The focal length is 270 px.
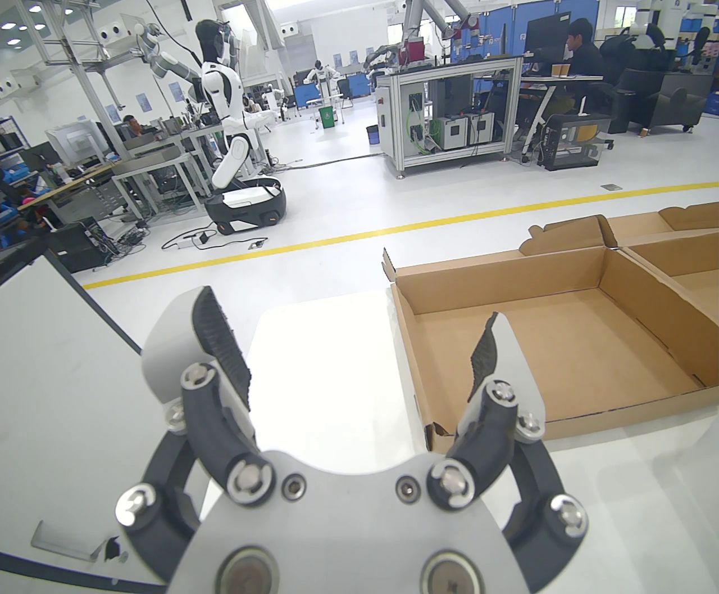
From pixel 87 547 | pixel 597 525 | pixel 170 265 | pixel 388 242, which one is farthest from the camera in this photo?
pixel 170 265

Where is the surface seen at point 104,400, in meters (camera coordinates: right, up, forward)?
(-0.421, -0.169, 0.432)

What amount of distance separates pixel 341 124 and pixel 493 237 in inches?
210.20

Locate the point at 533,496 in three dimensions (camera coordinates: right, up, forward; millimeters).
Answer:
(49, -52, 67)

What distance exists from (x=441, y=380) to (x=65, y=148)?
4160mm

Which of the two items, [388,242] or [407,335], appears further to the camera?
[388,242]

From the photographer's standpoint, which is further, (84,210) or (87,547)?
(84,210)

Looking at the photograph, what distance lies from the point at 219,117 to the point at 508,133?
2687 millimetres

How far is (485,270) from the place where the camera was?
0.39m

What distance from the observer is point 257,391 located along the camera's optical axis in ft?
1.20

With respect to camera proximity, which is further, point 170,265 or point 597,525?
point 170,265

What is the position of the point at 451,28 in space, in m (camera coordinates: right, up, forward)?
(1.046, 2.824, 2.582)

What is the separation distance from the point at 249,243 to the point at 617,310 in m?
2.39

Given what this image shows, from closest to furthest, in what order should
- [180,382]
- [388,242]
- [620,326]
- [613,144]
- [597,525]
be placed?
[180,382]
[597,525]
[620,326]
[388,242]
[613,144]

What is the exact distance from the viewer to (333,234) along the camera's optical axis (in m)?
2.17

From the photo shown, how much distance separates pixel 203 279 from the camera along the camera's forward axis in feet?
6.58

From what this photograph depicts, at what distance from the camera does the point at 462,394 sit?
30.6 cm

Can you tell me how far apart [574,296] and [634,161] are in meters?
3.29

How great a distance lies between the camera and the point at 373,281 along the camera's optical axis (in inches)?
64.74

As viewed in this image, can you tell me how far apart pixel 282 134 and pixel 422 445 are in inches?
268.26

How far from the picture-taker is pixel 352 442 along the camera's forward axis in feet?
0.97

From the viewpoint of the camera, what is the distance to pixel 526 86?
2422 millimetres

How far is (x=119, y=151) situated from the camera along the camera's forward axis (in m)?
3.05
